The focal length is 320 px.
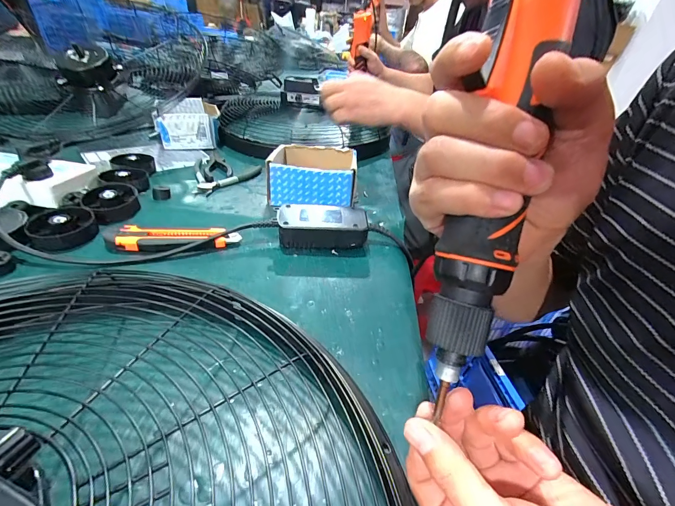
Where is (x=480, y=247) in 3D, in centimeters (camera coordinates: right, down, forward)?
(7.0, -0.3, 15.7)

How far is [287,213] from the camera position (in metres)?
0.421

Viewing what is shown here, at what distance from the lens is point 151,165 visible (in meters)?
0.576

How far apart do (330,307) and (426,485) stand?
18.7cm

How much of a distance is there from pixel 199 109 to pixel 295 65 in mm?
1217

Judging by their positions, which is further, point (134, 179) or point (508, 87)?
point (134, 179)

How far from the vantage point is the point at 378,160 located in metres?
0.700

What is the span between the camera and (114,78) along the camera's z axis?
2.036 ft

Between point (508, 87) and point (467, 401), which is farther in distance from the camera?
point (467, 401)

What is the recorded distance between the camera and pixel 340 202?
493 millimetres

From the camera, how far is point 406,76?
0.959 metres

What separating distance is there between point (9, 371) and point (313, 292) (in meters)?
0.263

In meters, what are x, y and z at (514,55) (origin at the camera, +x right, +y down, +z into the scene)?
(0.083, -0.093, 0.151)

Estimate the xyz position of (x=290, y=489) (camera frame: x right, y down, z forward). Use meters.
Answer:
(-0.032, 0.162, 0.219)

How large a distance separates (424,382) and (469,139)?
0.722 feet

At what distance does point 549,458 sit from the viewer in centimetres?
15.9

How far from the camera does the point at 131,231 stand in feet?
1.300

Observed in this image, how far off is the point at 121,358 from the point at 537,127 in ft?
1.140

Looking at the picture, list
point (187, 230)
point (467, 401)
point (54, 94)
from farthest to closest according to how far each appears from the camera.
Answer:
point (54, 94)
point (187, 230)
point (467, 401)

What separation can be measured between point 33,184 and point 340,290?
1.400ft

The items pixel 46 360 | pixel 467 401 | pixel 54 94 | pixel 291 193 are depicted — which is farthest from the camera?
pixel 54 94

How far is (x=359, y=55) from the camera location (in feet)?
2.881

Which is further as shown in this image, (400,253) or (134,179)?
(134,179)
